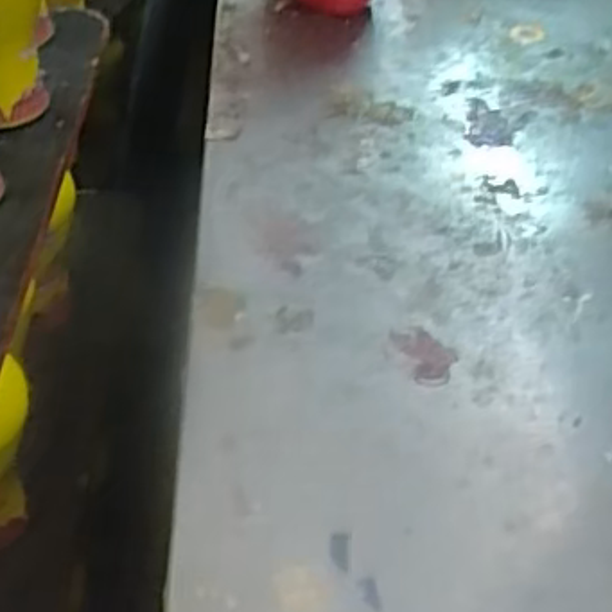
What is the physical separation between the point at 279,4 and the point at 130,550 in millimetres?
448

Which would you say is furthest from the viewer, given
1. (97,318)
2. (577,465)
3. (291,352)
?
(97,318)

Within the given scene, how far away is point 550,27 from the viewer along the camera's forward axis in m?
0.781

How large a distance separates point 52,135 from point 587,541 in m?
0.517

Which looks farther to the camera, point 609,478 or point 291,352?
point 291,352

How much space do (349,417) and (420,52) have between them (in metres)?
0.361

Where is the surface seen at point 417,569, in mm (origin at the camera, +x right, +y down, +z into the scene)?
(46, 110, 426)

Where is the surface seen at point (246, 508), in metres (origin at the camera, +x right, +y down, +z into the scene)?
(-0.026, 0.089, 0.443)

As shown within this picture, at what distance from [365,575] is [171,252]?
27.33 inches

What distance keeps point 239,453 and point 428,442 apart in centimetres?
8.9

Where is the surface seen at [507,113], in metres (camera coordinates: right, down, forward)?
(0.138, -0.132, 0.690)

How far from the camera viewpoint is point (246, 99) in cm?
68.9

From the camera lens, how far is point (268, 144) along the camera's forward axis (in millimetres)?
649

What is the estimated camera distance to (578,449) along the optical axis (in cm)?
47.7

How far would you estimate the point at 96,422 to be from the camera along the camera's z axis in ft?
3.631

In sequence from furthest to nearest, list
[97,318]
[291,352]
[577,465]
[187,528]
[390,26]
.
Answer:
[97,318] → [390,26] → [291,352] → [577,465] → [187,528]

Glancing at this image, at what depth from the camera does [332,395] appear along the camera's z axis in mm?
495

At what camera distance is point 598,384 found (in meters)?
0.507

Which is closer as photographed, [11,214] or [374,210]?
[374,210]

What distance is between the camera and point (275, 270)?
1.846 ft

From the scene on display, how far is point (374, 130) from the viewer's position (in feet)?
2.178

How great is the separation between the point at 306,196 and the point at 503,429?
199 millimetres
